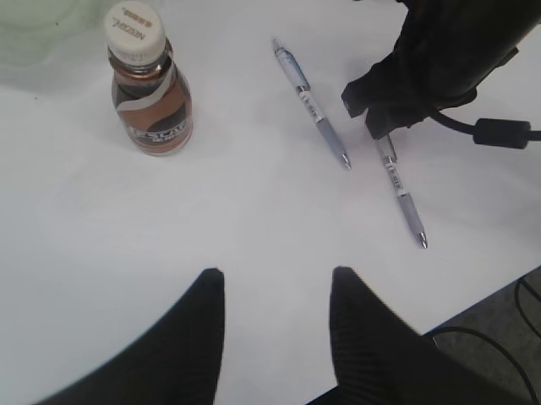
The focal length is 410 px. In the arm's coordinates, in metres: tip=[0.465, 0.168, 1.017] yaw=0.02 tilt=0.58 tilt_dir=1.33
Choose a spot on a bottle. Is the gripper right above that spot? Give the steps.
Bottle: at (150, 92)
Where the gripper would land: (224, 278)
Offset right in the image ~ -0.059 m
Offset up in the image ~ 0.122 m
Image right, in the arm's axes = (cos(yaw), sin(yaw)) = (cos(0.02), sin(0.02)) = (1.000, 0.020)
Image up, in the arm's axes = (-sin(yaw), cos(yaw)) = (-0.020, 1.000)
Move = offset right * image right + offset up * image up = -0.059 * (1.000, 0.020) + 0.122 * (-0.020, 1.000) = (-0.061, 0.121) m
Goal = tip + move = (0.465, 0.168) + (-0.061, 0.121) = (0.404, 0.289) m
Distance to move = sqrt((-0.061)**2 + 0.121**2) = 0.136 m
Lined up (within 0.02 m)? 0.136 >= 0.02, so no
